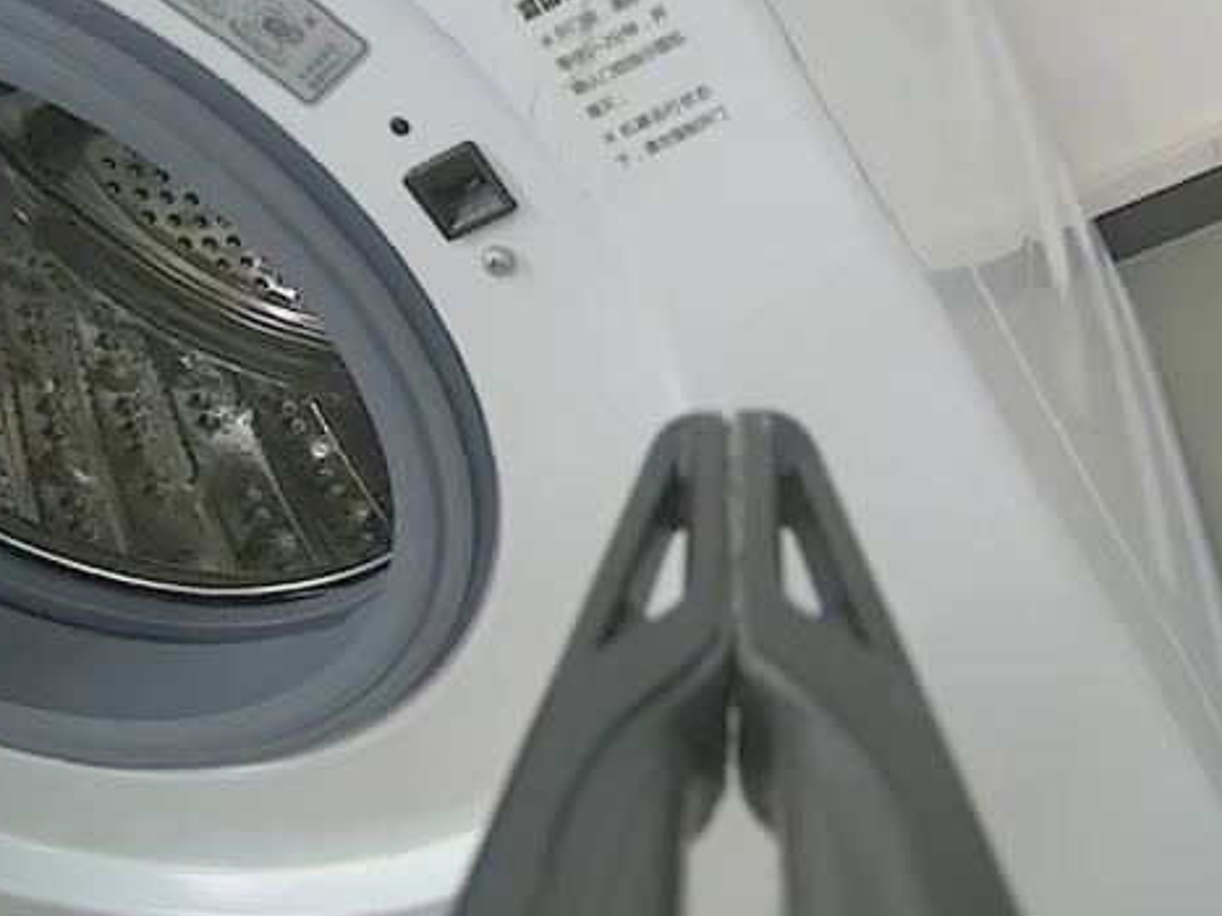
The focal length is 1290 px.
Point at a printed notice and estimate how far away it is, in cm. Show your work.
Pixel: (600, 17)
Endpoints: (562, 92), (682, 23)
Size in pixels = √((682 - 562)² + (92 - 23)²) = 138 px
Physical size ≈ 3.2 cm
Distance = focal length · physical size / size in pixels = 1290 · 3.2 / 138 = 29.9 cm
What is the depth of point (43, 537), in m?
0.595
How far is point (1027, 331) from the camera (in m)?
0.436
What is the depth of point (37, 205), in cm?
83.3
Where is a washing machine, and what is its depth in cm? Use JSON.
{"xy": [19, 30], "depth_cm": 32.2}
